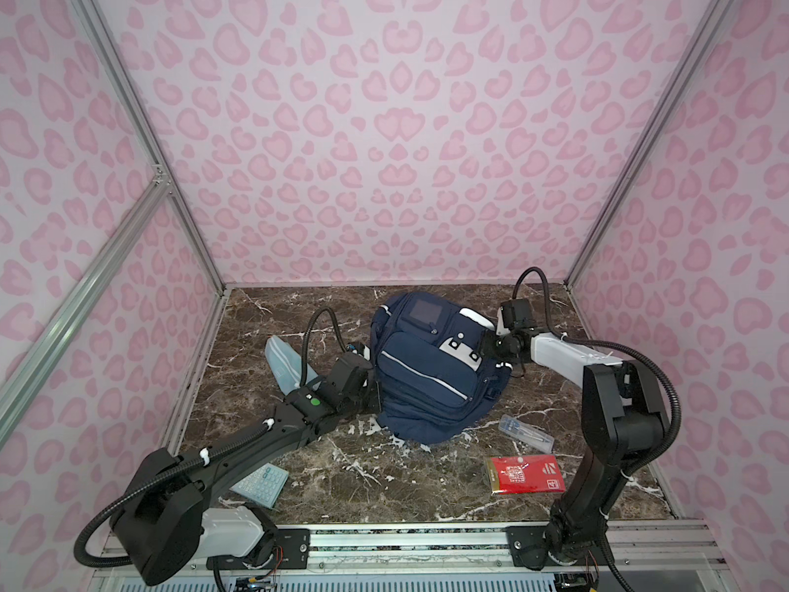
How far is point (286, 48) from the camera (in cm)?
77.2
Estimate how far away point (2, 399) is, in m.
0.54
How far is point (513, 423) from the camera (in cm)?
90.7
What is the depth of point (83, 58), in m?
0.71
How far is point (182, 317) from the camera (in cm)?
106.9
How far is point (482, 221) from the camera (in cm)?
109.3
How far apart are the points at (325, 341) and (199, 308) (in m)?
0.43
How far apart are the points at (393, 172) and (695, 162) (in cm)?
66.8
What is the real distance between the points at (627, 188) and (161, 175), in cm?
119.6
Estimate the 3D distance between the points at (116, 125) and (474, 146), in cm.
82.2
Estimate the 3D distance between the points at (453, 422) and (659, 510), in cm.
47.0
